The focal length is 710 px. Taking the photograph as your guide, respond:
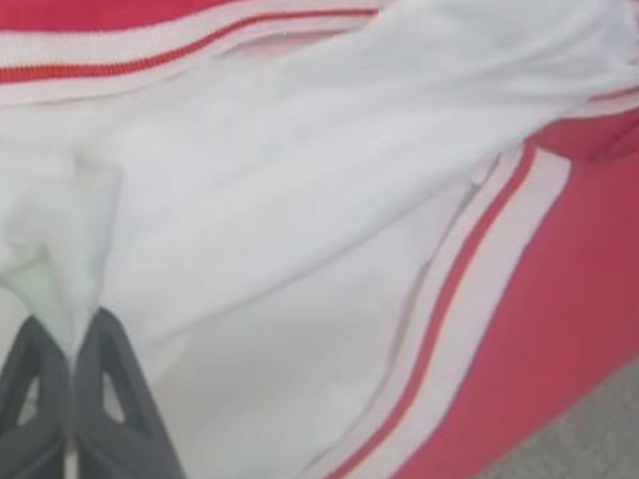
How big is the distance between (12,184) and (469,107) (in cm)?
11.4

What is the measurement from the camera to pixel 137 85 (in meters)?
0.167

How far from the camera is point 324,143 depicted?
17.5 cm

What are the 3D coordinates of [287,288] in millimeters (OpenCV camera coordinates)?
(-7, 11, 172)

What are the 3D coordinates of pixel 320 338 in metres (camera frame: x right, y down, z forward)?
(0.000, 0.024, 0.177)

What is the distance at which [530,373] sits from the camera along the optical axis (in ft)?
0.676

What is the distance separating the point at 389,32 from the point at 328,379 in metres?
0.083

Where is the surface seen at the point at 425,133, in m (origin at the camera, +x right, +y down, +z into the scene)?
(0.025, -0.026, 0.188)

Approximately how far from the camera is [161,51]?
17.4 cm

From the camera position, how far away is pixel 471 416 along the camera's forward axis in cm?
19.5

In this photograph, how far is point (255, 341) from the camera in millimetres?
168

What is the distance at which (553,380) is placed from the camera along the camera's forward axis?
0.690ft

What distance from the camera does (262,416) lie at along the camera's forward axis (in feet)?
0.552

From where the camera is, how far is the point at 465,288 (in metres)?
0.196

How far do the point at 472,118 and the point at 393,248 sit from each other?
37 mm
